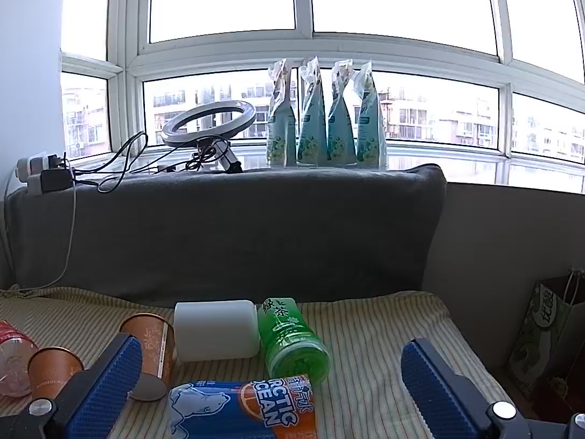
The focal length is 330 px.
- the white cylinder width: 9.5 cm
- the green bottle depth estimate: 31.5 cm
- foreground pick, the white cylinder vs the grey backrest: The white cylinder
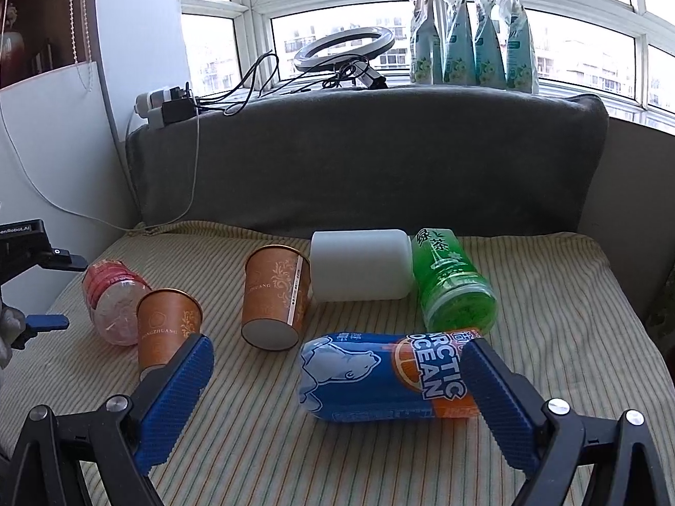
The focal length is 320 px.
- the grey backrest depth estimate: 39.5 cm
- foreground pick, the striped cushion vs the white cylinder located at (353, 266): The striped cushion
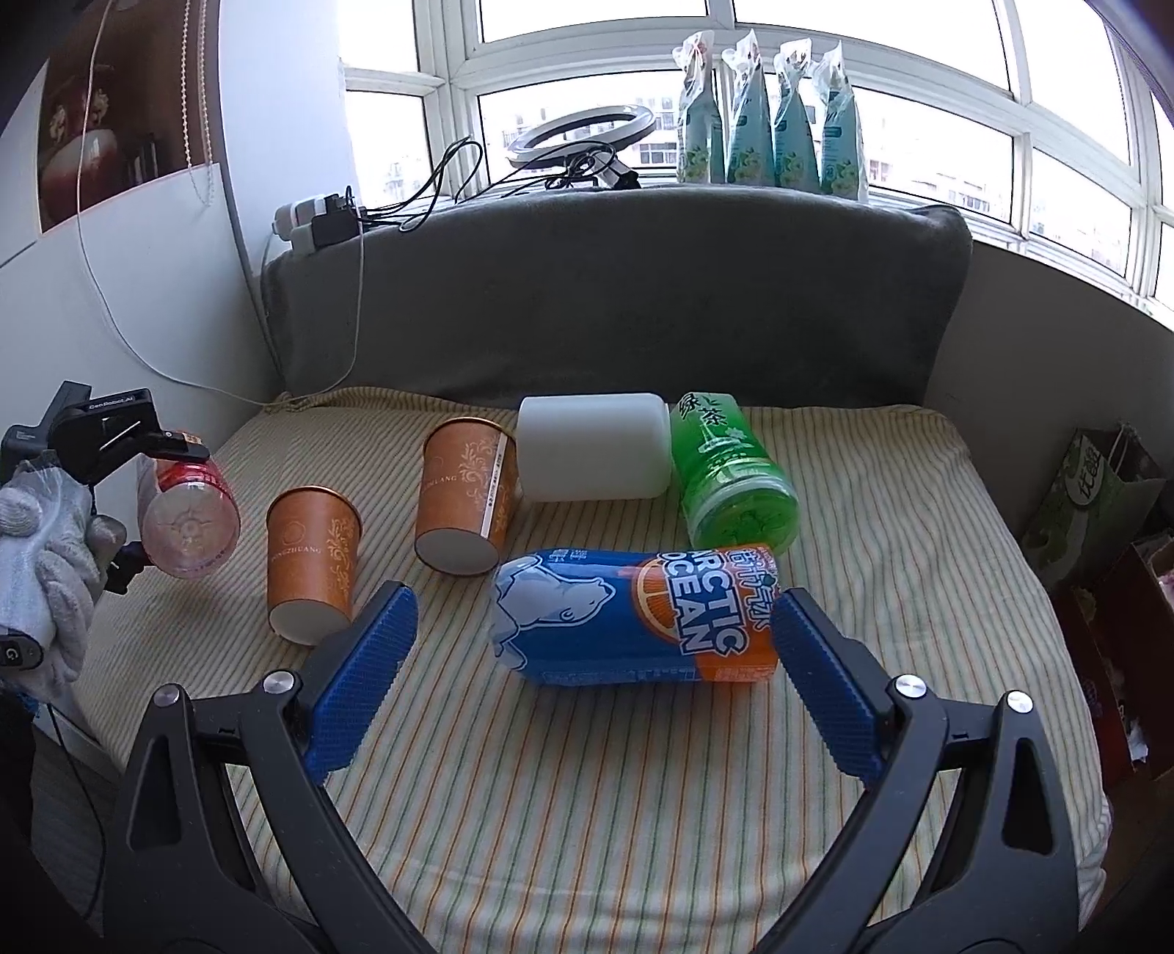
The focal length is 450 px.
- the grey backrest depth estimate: 37.4 cm
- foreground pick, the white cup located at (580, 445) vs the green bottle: The green bottle
